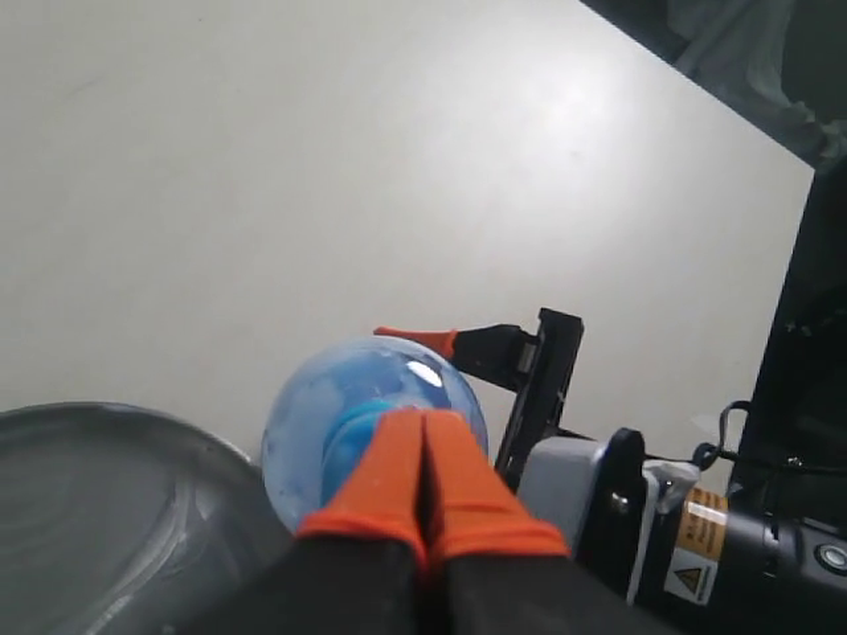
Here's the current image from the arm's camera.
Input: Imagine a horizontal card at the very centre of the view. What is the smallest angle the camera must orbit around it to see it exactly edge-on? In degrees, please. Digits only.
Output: 58
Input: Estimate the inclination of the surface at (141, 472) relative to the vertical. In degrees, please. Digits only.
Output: 84
